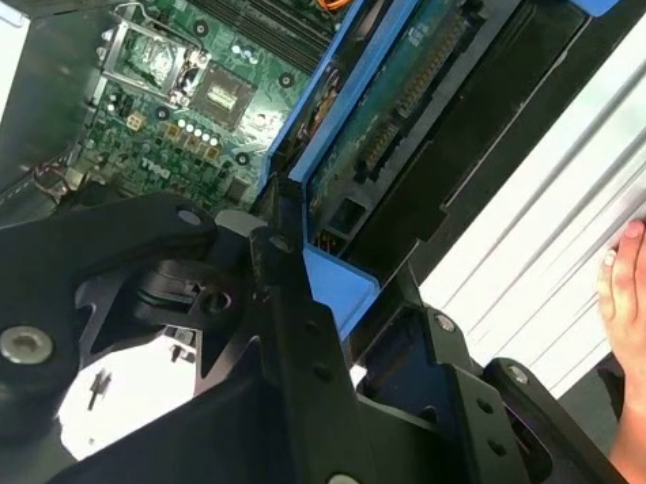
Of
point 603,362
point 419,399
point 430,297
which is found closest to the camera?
point 419,399

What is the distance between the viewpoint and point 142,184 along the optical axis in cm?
47.2

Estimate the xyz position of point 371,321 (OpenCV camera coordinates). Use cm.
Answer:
(1.2, 2.0, 13.8)

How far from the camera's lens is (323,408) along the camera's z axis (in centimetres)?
7.6

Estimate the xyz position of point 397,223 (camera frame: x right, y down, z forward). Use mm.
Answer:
(18, -4, 135)

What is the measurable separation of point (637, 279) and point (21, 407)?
1.731 feet

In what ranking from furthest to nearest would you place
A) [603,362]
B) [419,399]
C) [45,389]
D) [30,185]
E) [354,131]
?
[603,362], [30,185], [354,131], [419,399], [45,389]

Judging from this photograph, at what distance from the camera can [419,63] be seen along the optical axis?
0.123 metres

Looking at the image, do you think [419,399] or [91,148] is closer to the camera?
[419,399]

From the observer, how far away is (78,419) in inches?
24.50

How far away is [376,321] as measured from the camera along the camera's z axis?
13.7 cm

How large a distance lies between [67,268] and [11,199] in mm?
351

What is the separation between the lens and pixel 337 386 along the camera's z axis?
8.2cm

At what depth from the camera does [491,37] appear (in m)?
0.116

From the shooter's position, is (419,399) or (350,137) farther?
(350,137)

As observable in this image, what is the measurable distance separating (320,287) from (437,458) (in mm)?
47

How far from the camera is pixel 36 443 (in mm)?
68

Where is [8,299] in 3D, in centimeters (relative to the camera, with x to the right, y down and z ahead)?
(-4.3, 0.8, 7.2)

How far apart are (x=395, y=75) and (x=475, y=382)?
7.4cm

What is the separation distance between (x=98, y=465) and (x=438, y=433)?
0.058m

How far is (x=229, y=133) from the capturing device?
0.449 metres

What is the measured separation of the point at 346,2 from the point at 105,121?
0.222 metres

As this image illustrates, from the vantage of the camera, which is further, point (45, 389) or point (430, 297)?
point (430, 297)
